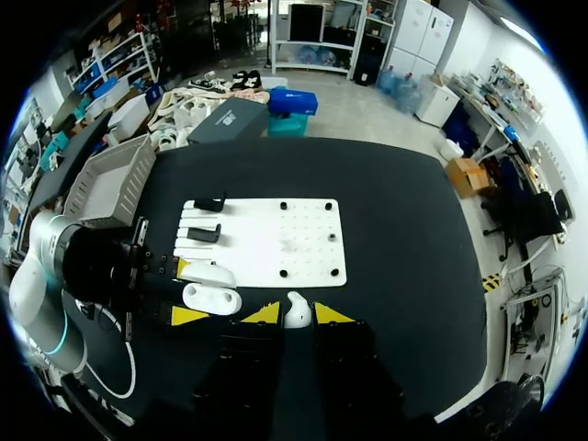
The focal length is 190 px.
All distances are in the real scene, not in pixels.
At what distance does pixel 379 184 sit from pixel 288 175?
201 mm

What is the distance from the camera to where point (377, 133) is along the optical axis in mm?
1650

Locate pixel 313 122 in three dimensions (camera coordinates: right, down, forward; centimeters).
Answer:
(14.8, -102.8, 163.4)

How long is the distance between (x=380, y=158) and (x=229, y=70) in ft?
10.88

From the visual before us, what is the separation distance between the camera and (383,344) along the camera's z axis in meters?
0.26

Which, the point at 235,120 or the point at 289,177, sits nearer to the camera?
the point at 289,177

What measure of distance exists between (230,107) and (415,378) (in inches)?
41.66

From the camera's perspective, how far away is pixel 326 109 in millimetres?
1765

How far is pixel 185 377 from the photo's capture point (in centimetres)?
21.7

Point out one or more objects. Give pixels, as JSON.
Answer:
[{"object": "earbud", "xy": [296, 310]}]

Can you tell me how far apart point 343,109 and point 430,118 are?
1.25 meters

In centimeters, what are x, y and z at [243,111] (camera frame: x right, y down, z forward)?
(-23.0, -49.7, 67.5)

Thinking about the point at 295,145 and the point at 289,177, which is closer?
the point at 289,177

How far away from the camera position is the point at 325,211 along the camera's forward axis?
1.133 ft

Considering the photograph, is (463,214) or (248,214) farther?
(463,214)

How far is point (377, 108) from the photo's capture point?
1883 mm

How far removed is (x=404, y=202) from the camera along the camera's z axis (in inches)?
14.88

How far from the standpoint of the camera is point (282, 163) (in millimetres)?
397
